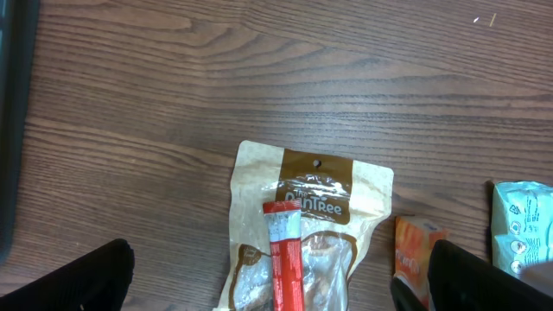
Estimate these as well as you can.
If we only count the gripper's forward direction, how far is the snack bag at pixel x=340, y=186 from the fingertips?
Approx. 15.5 cm.

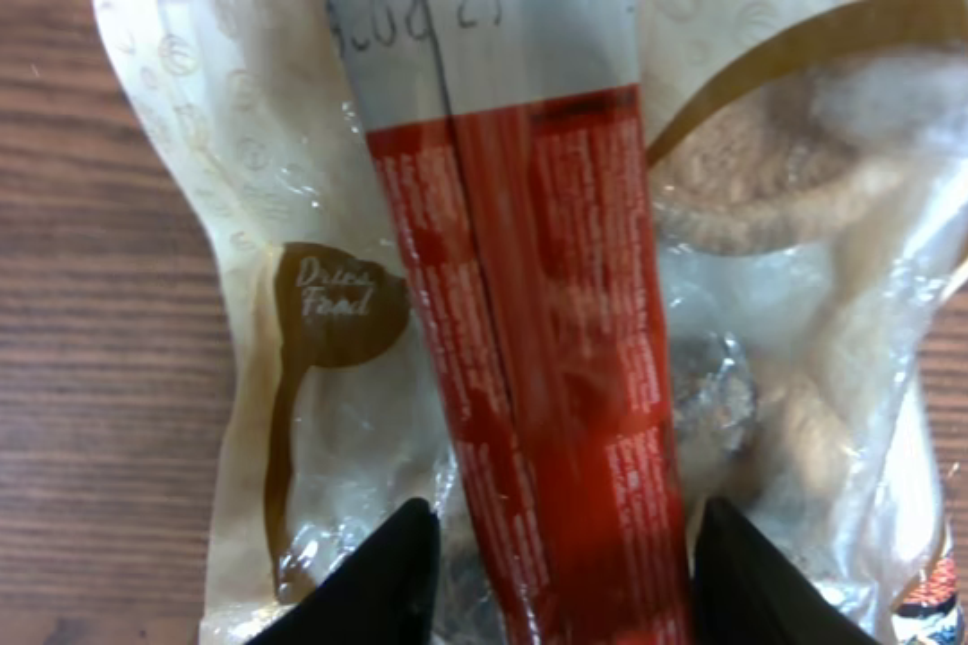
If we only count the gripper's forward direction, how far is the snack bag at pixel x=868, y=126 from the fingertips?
Approx. 1.6 cm.

